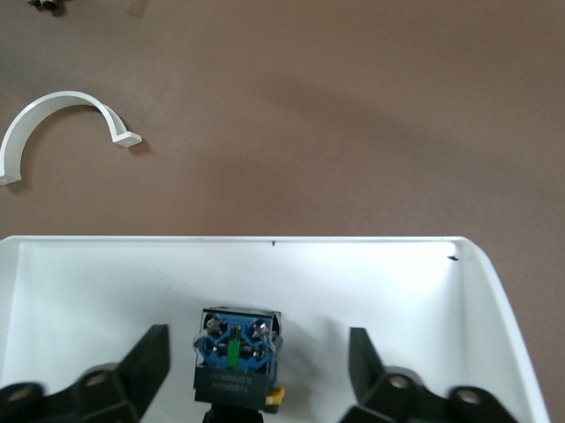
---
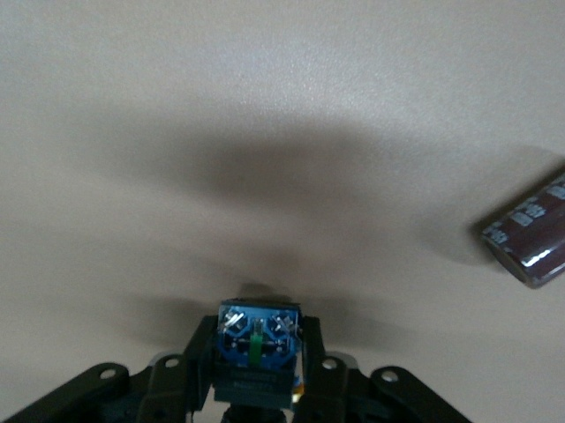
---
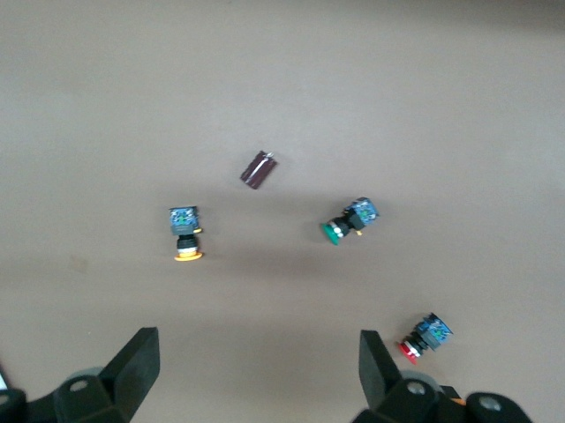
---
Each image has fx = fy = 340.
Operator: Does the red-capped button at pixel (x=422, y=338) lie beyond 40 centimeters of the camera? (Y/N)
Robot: Y
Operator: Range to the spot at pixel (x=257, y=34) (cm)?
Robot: 47.7 centimeters
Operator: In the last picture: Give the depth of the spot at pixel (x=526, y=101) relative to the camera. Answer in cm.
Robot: 48.7 centimeters
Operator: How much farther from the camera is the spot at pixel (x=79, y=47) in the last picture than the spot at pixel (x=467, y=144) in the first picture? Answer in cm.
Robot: 9.8 centimeters
